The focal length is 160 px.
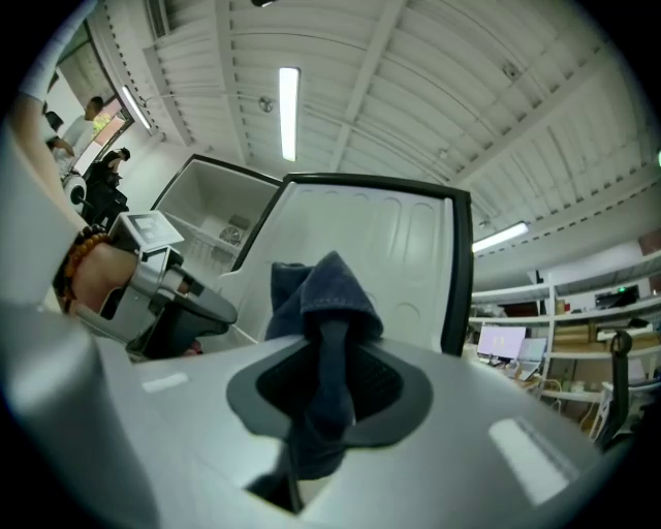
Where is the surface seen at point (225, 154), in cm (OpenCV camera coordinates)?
(-227.1, -220.6, 260.7)

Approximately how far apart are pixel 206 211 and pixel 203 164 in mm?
216

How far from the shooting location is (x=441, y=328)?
0.518ft

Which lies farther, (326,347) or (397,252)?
(397,252)

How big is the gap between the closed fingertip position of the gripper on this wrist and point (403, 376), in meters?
0.066

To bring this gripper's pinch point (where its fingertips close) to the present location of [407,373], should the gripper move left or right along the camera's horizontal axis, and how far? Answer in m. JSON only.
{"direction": "right", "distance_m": 0.039}

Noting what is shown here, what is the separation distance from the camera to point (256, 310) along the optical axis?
247 millimetres

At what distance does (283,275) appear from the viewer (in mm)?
123

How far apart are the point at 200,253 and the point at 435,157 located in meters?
2.362

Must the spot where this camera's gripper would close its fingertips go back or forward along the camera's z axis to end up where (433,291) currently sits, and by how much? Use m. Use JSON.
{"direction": "forward", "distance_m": 0.083}

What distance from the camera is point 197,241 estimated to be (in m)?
0.508

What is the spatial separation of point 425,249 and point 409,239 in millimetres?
29

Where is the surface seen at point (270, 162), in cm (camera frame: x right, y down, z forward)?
(-116.3, -179.1, 258.5)

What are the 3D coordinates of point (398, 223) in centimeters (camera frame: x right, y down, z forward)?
(11.1, -5.6, 24.6)

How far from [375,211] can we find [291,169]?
2.890 m

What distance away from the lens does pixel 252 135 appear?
6.815 ft

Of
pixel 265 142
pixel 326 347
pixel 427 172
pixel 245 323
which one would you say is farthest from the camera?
pixel 265 142

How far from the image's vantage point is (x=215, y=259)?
0.510 m

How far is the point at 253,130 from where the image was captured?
197.0cm

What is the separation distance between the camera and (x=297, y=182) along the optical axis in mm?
346

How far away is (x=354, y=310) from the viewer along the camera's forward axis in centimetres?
9.3

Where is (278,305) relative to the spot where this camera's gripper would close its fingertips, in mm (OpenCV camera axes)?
(-37, -13, 16)

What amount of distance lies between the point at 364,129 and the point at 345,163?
2.152ft

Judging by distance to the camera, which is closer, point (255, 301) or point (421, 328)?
point (421, 328)

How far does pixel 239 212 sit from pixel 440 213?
66.7cm

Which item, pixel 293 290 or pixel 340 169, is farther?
pixel 340 169

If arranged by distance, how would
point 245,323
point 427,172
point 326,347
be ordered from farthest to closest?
point 427,172, point 245,323, point 326,347
